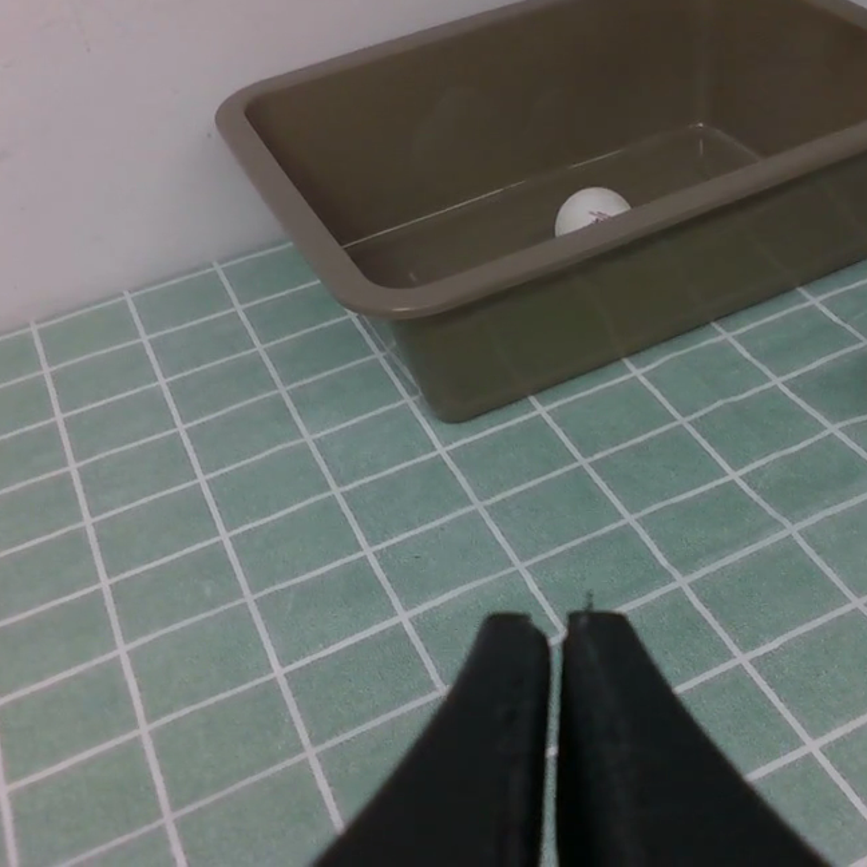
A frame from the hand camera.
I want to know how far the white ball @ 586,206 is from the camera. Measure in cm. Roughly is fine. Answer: 57 cm
